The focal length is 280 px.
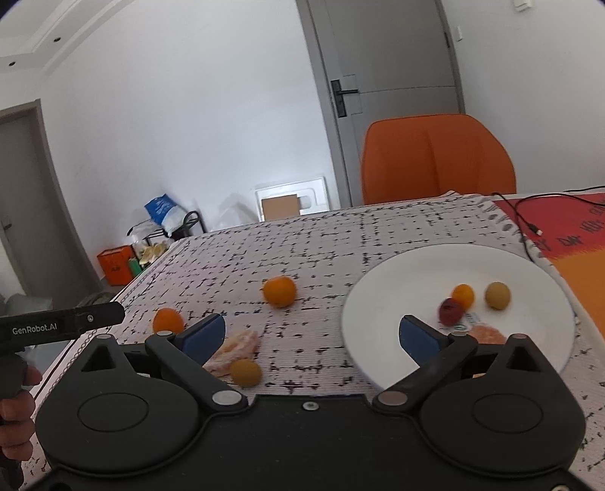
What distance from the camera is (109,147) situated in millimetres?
1739

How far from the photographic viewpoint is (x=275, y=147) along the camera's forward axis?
1673 millimetres

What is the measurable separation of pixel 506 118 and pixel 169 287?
1407mm

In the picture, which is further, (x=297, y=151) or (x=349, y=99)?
(x=297, y=151)

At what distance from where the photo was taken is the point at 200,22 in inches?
50.73

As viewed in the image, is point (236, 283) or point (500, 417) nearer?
point (500, 417)

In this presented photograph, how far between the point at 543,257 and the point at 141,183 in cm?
232.9

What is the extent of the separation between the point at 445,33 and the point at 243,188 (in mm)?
1672

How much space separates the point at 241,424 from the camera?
0.157 ft

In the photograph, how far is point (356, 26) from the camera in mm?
1248

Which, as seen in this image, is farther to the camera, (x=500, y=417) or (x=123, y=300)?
(x=123, y=300)

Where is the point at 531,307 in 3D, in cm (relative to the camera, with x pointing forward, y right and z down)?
(19.5, 20.0, 5.3)

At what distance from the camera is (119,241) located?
7.008 feet

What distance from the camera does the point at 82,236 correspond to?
2145 mm

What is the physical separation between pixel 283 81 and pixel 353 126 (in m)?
0.507

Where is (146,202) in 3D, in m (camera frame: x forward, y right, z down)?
(1.944, -1.300, -0.370)

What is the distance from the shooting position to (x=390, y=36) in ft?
4.108

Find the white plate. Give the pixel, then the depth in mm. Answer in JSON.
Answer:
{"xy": [416, 272], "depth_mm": 278}
